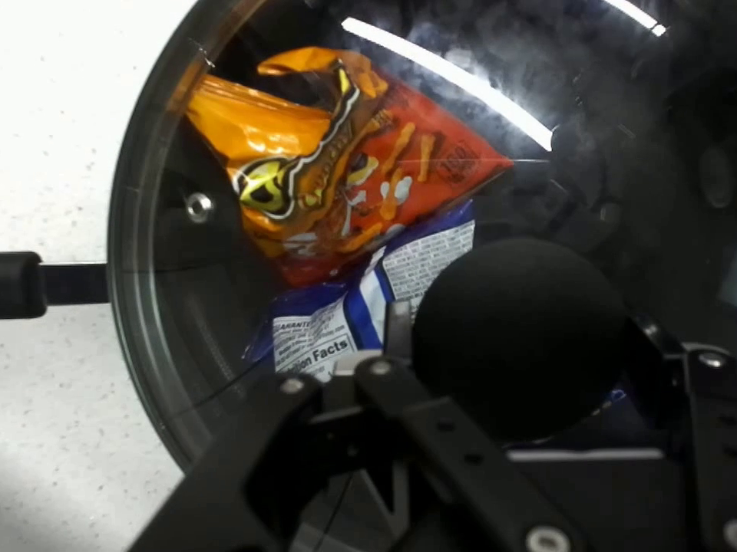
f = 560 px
Input: please estimate depth for the surface at <609, 508>
(in inches) Format: JSON
Output: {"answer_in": 3.2}
Input: What distance is there between the surface at <573, 77> and the black knob seen at <518, 337>, in inches? Format: JSON
Output: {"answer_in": 6.0}
Input: What's the depth to the black knob seen at <518, 337>, in inches? Format: JSON
Output: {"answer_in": 5.7}
Input: depth from camera for the surface at <573, 77>
(in inches) Format: JSON
Output: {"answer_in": 9.6}
Input: How far from the camera would you say the surface at <44, 472> is, in inches? Format: JSON
Output: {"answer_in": 12.8}
Input: Q: distance between the surface at <530, 529> and the surface at <469, 70>, in inches? Format: JSON
Output: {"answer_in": 8.4}
Input: Distance to the surface at <539, 116> exceeds distance to the surface at <530, 529> by how much, in inches? Format: JSON
Output: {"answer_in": 7.0}
Input: The surface at <609, 508> to the surface at <385, 290>, how far, in inches? Format: JSON
Output: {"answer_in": 6.0}
